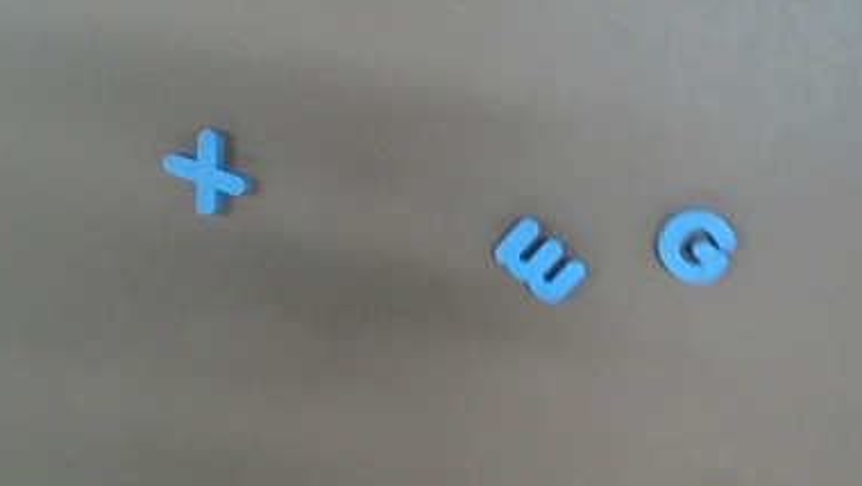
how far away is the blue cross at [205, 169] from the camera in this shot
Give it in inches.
Looks like 15.1 in.
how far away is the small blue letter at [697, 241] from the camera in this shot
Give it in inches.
Looks like 14.8 in.
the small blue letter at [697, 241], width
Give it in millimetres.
31 mm wide.
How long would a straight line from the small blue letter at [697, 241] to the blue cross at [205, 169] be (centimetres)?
My estimate is 21.6 cm.
